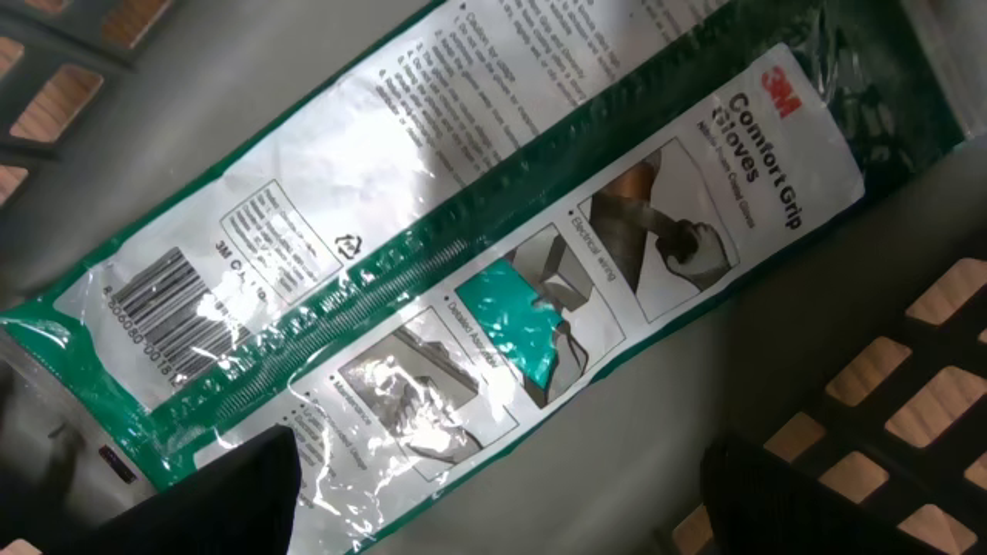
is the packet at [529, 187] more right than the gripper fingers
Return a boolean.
true
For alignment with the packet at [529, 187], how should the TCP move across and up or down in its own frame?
Move 0.4 inches right and 1.1 inches up.
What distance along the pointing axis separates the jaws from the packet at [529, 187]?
Something like 3.4 inches.
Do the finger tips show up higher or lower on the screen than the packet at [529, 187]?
The finger tips are lower in the 2D image.
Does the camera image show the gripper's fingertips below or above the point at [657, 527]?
The gripper's fingertips appear above the point at [657, 527] in the camera image.
